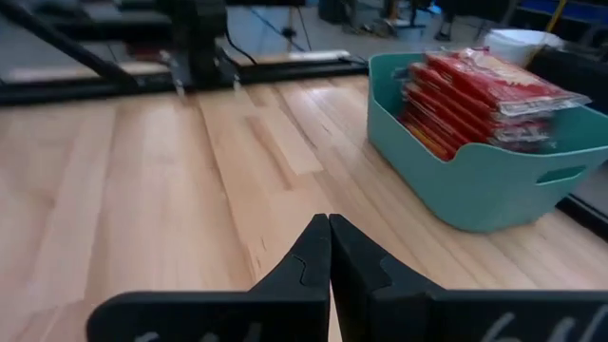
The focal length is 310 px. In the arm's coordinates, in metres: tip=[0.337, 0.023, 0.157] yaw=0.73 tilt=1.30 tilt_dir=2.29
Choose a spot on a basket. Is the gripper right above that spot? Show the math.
Basket: pixel (475, 190)
Spot straight below the gripper: below the picture
Error right in the picture ≈ 0.166 m
Error up in the picture ≈ 0.156 m
Picture right, in the arm's axes = (cos(yaw), sin(yaw)) = (cos(0.73), sin(0.73)) = (0.745, 0.667)
Picture up, in the arm's axes = (-sin(yaw), cos(yaw)) = (-0.667, 0.745)
Move = error right × picture right + error up × picture up = 0.166 × (0.745, 0.667) + 0.156 × (-0.667, 0.745) = (0.020, 0.227) m
Target = tip + move = (0.337, 0.023) + (0.020, 0.227) = (0.357, 0.250) m
Distance to move = √(0.020² + 0.227²) = 0.228 m
Lined up (within 0.02 m)? 0.228 ≥ 0.02, so no
